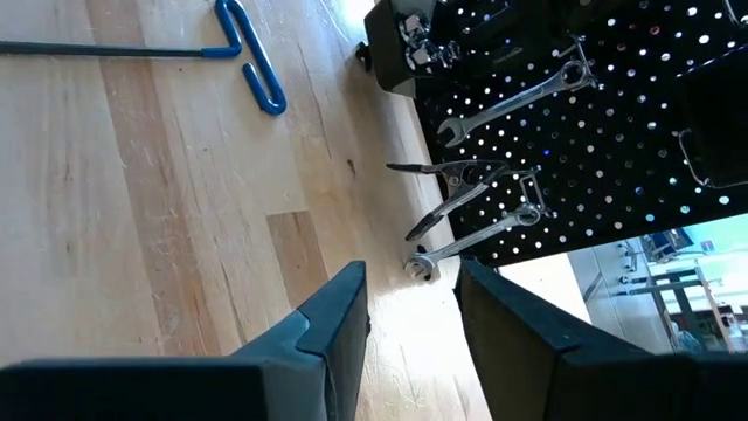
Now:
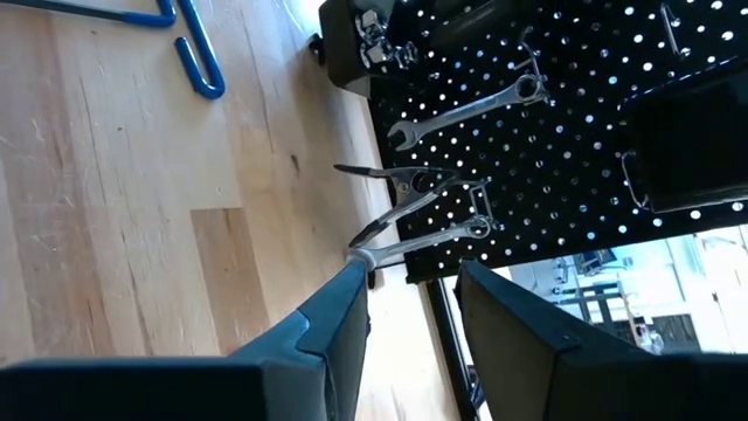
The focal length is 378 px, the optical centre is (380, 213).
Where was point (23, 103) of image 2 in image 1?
[137, 136]
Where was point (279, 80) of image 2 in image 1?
[331, 90]
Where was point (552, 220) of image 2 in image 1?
[606, 204]
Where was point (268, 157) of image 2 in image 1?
[327, 163]
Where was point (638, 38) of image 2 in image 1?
[692, 10]
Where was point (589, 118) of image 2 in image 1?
[641, 98]
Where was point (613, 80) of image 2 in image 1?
[665, 57]
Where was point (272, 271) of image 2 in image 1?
[338, 267]
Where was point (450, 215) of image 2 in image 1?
[501, 206]
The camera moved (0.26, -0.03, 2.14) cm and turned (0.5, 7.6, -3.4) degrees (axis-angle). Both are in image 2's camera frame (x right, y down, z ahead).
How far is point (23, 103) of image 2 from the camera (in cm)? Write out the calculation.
Match in image 1: (137, 136)
Lens distortion: small
Corrected for the turn = (137, 136) rotated by (-0.5, -7.6, 3.4) degrees = (65, 114)
Disparity in x = 65 - 23 = 42 px
Pixels from centre = 65 - 380 = -315 px
Depth = (focal length * move right - pixels from centre * move ahead) / disparity = (378 * 0.26 - (-315) * 2.14) / 42 = (98.28 - (-674.1)) / 42 = 772.38 / 42 = 18.4 cm
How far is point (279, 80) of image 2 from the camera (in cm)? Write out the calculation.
Match in image 1: (331, 90)
Lens distortion: small
Corrected for the turn = (331, 90) rotated by (-0.5, -7.6, 3.4) degrees = (287, 86)
Disparity in x = 287 - 279 = 8 px, too small to triangulate
Depth by eye ≈ 36.0 cm
